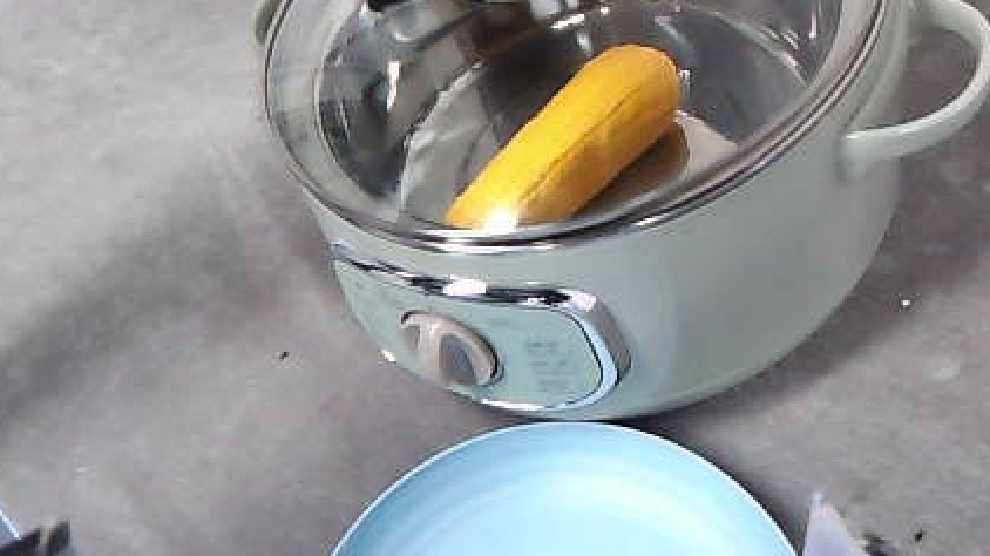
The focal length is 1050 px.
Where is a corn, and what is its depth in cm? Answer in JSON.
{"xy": [613, 109], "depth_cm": 44.1}
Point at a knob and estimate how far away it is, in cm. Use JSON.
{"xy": [451, 355], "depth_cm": 39.3}
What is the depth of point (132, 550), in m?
0.493
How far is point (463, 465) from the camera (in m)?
0.445
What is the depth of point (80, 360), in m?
0.570
